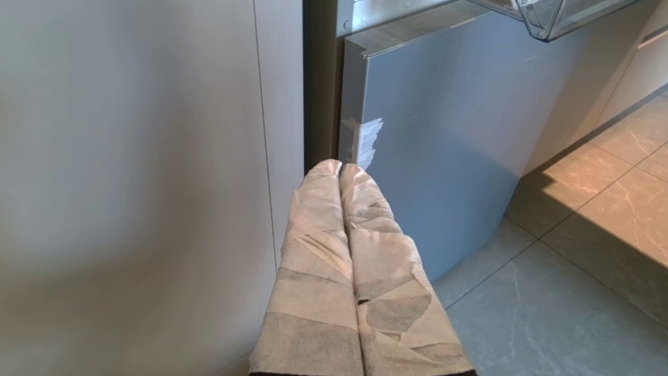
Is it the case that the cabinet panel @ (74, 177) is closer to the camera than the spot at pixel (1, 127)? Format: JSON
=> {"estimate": false}
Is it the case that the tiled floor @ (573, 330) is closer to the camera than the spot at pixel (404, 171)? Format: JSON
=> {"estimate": false}
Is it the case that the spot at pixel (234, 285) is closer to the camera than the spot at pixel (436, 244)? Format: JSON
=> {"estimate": true}
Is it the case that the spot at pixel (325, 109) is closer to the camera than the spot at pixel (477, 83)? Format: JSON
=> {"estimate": true}
